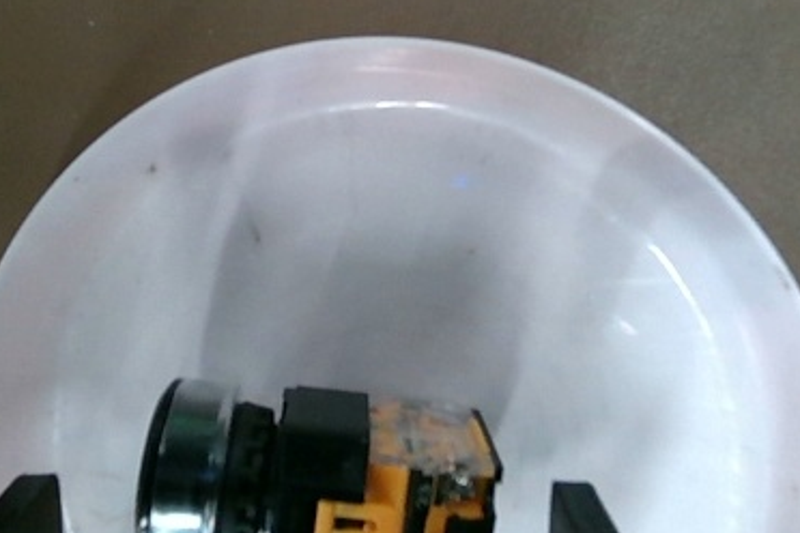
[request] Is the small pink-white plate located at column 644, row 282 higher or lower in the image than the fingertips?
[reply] Higher.
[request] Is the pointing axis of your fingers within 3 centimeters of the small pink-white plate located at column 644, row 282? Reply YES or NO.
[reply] NO.
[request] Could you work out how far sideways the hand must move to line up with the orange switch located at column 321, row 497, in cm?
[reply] 0.2 centimeters to the right.
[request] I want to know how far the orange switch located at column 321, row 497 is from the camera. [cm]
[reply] ~15.4 centimeters.
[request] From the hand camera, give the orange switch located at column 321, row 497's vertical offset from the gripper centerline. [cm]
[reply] 0.5 centimeters up.
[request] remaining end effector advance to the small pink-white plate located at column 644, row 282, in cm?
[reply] ~1.5 centimeters.
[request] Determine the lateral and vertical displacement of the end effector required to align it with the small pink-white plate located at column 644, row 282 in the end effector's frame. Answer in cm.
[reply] 6.9 centimeters to the right, then 4.1 centimeters up.
